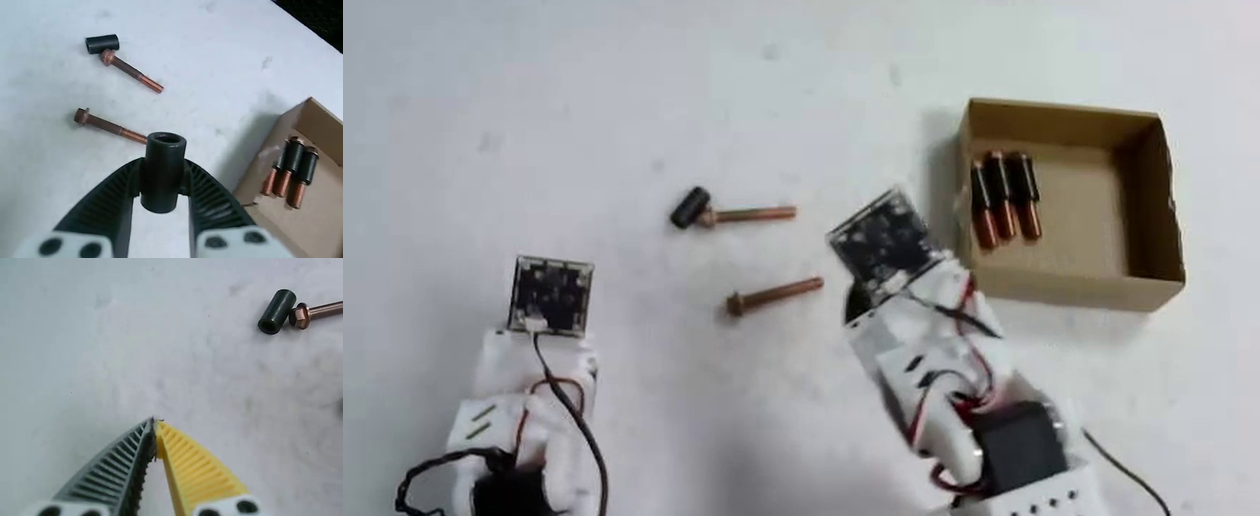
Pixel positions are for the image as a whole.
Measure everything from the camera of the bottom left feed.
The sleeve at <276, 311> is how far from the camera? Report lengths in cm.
about 17.9 centimetres
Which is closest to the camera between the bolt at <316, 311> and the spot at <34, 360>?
the bolt at <316, 311>
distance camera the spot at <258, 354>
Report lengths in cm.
about 18.0 centimetres
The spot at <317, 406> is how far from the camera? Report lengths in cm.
about 15.6 centimetres
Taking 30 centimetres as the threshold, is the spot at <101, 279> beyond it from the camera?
no
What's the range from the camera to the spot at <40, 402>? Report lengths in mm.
about 205 millimetres
